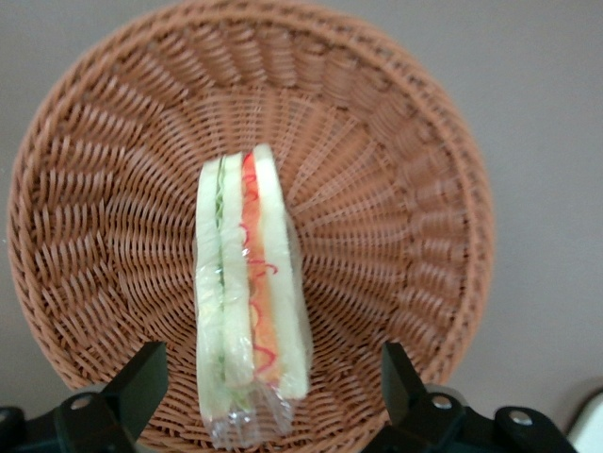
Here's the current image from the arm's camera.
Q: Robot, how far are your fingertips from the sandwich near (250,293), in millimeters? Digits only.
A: 28
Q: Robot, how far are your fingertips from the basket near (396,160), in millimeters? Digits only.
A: 149
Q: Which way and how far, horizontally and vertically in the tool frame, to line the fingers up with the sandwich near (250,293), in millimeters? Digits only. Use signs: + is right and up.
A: [-13, 21]
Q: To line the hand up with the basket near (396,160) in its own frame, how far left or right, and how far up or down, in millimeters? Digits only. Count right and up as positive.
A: [75, 85]
